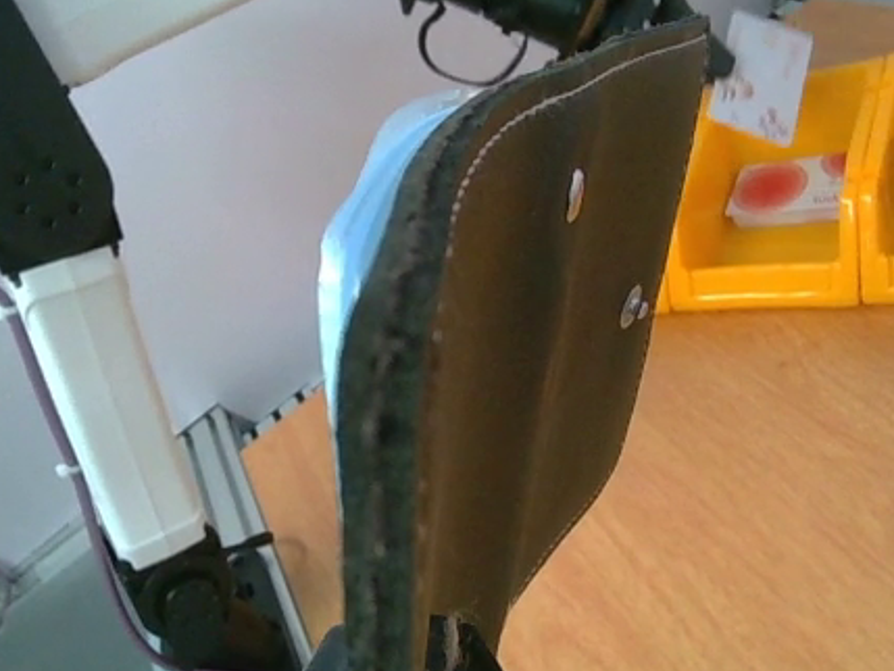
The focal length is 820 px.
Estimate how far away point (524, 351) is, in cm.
11.1
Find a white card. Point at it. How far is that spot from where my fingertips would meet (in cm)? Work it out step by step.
Where the fingertips would meet: pixel (401, 665), depth ~ 9.5 cm
White card: pixel (757, 98), depth ~ 49.5 cm
Ahead = object depth - fingertip depth = 49.5 - 9.5 = 40.0 cm
Right of the fingertips ~ 21.9 cm
Down from the fingertips ~ -20.2 cm
Distance = sqrt(ahead**2 + right**2 + down**2) = sqrt(40.0**2 + 21.9**2 + (-20.2)**2) = 49.9 cm
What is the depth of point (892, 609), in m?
0.41
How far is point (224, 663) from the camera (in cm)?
54.5
